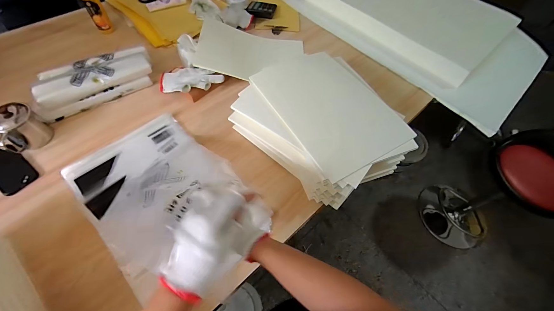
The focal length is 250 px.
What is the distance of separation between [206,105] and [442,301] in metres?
1.416

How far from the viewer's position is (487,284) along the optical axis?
1.289 metres

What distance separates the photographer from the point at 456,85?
854 millimetres

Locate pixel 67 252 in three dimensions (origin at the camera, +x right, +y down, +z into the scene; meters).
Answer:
(-0.441, 0.204, 0.519)

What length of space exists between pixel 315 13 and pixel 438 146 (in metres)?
1.277

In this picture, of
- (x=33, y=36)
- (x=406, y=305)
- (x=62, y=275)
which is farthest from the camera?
(x=406, y=305)

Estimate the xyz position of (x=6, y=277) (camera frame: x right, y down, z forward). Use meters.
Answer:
(-0.470, 0.212, 0.429)

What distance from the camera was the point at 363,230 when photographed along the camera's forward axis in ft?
4.548

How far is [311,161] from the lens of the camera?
544 mm

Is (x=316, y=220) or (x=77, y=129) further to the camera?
(x=316, y=220)

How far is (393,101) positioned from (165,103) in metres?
0.756

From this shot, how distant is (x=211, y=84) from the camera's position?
778mm

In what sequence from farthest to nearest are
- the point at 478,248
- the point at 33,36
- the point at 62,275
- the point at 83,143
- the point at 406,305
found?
the point at 478,248
the point at 406,305
the point at 33,36
the point at 83,143
the point at 62,275

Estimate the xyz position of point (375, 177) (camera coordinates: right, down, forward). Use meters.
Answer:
(0.265, 0.059, 0.663)

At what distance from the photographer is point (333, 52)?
0.930 metres

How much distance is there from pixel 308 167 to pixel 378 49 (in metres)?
0.771

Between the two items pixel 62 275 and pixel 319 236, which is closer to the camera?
pixel 62 275

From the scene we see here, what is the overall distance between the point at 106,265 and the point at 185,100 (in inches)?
18.68

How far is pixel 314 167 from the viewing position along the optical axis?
545 millimetres

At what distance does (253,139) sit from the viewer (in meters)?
0.685

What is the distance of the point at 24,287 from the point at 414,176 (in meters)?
1.679

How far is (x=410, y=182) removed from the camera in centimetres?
152.5
